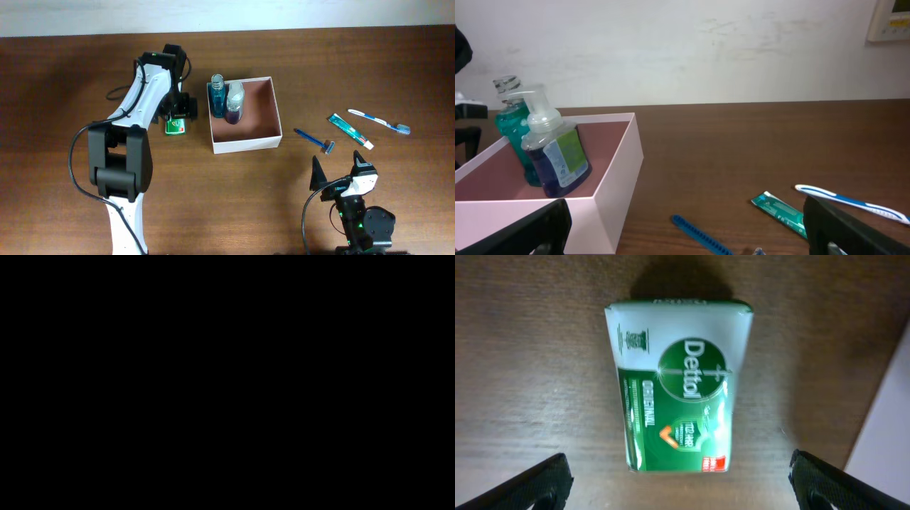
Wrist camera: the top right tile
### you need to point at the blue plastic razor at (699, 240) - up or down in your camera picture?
down

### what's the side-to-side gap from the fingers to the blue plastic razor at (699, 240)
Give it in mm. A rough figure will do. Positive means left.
-22

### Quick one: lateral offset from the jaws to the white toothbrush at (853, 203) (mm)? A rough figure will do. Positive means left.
-219

